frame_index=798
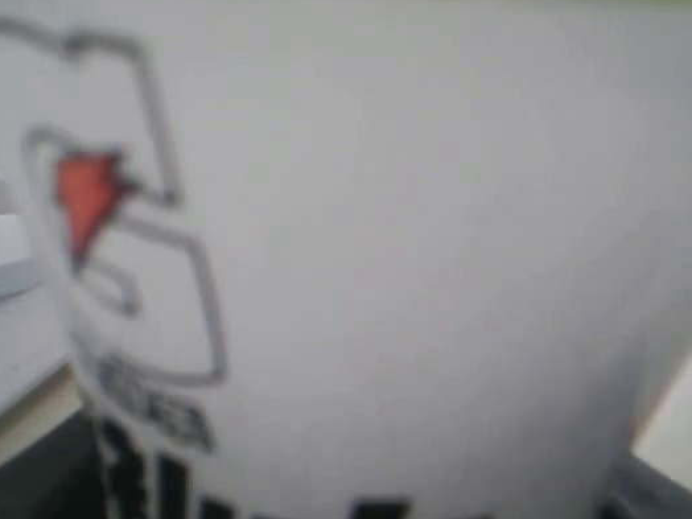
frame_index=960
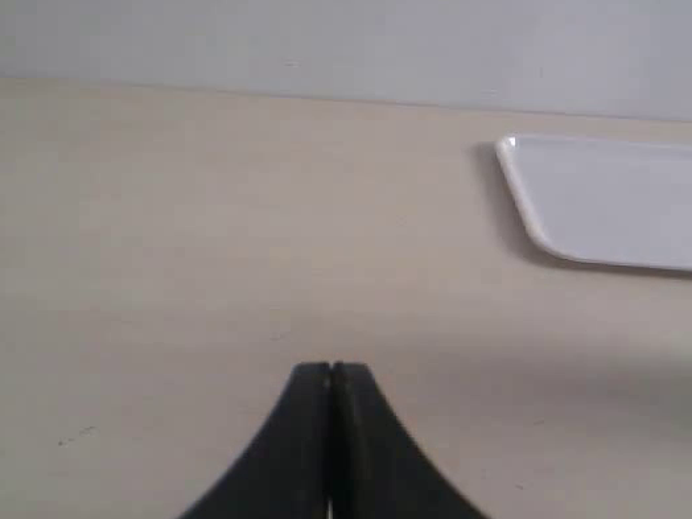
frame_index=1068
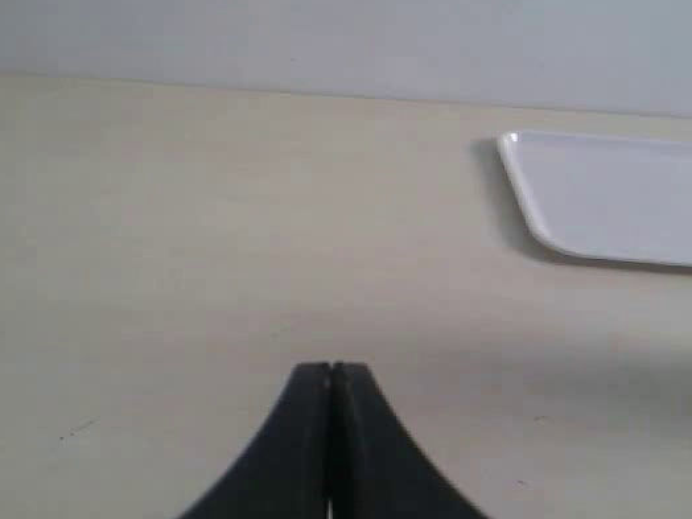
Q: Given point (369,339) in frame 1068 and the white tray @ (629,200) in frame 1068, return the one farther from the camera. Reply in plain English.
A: The white tray @ (629,200) in frame 1068, it's more distant.
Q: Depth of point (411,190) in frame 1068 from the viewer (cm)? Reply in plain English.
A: It's roughly 53.0 cm from the lens.
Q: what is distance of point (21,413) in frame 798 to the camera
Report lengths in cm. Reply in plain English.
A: I'd estimate 20.2 cm.
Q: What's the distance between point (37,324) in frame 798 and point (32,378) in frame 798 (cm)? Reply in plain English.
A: They're about 2.8 cm apart.
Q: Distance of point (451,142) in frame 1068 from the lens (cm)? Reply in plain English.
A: It's 60.4 cm away.
